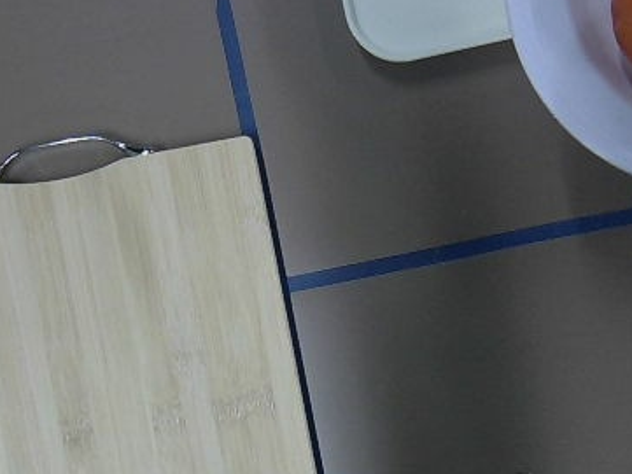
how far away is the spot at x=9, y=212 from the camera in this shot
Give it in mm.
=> 508
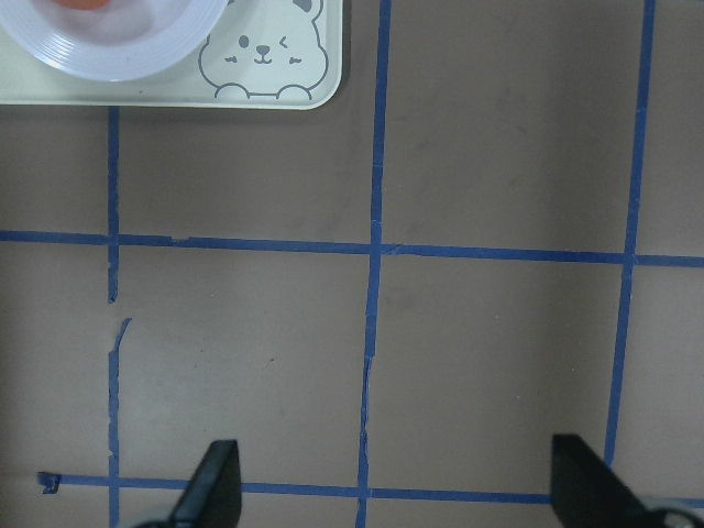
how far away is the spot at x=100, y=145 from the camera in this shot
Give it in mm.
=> 468
